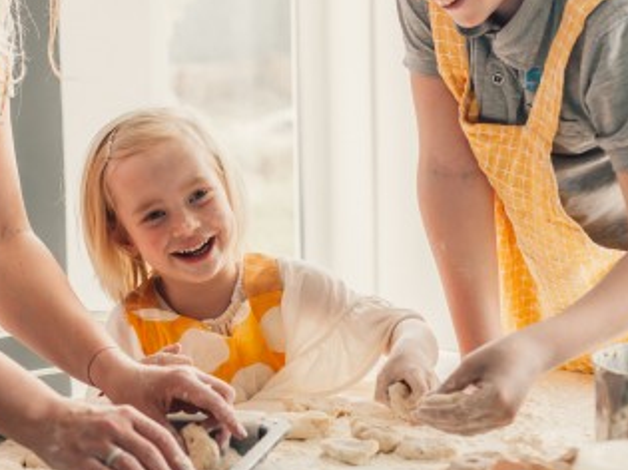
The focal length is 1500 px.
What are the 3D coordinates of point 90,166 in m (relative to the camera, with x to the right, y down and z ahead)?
(-0.29, -0.09, 1.92)

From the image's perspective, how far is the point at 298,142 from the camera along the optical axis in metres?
3.18

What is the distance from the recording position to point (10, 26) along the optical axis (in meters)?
1.70

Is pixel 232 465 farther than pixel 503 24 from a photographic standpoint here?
No

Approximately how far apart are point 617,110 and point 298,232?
171 cm

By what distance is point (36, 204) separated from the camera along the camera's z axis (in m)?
2.86

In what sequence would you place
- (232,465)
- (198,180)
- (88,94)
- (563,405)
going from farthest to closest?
(88,94), (198,180), (563,405), (232,465)

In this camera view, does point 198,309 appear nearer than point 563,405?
No

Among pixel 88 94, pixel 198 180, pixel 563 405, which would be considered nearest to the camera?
pixel 563 405

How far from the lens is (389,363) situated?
1.62 metres

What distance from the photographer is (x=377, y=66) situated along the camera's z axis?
10.0 ft

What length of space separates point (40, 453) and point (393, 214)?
1.94m

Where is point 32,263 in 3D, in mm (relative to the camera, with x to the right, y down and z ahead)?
(-316, 33, 1670)

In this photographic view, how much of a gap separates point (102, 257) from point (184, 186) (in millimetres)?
170

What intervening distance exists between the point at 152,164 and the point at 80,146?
1.12 metres

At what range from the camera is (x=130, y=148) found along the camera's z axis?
6.15ft

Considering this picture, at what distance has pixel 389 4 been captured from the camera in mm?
2998

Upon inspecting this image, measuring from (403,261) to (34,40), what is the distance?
2.85 feet

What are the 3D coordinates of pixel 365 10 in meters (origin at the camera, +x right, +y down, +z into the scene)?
(0.11, -0.46, 3.08)

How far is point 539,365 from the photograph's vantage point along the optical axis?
1.40 meters

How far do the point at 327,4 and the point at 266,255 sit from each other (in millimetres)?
1249

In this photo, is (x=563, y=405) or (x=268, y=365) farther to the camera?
(x=268, y=365)

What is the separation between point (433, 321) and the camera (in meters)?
3.06
